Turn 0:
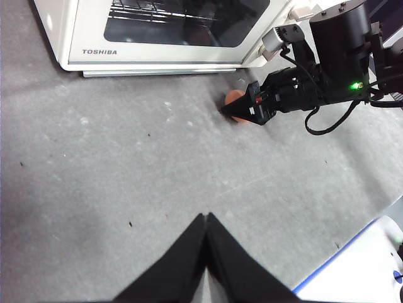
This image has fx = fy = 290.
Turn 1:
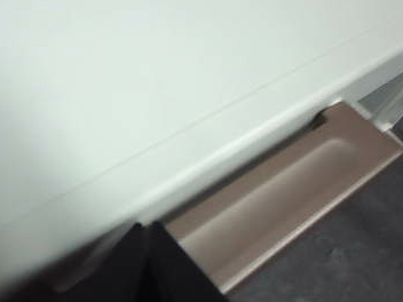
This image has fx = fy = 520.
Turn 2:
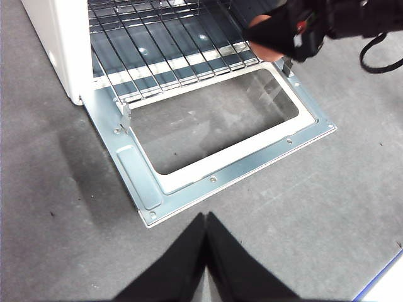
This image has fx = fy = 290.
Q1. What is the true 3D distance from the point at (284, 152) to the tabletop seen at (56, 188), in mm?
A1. 262

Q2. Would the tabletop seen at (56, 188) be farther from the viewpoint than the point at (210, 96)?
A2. No

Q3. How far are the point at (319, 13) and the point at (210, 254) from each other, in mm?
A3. 300

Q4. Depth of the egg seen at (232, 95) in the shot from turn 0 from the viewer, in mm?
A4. 465

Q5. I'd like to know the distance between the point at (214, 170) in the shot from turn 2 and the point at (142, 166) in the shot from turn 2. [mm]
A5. 79

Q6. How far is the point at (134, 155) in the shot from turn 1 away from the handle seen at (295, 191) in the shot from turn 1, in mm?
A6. 53

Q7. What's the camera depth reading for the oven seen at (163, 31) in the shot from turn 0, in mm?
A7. 361

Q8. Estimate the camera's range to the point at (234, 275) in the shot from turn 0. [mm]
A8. 73

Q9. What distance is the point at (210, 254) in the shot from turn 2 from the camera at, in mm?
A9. 103

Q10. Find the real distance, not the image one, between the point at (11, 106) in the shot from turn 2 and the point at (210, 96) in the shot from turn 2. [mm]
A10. 249

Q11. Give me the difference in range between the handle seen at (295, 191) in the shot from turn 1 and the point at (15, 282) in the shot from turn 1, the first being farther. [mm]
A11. 49

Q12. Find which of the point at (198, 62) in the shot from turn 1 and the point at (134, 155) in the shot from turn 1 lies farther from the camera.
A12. point at (198, 62) in the shot from turn 1

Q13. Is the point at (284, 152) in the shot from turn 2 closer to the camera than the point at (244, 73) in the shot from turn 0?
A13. Yes

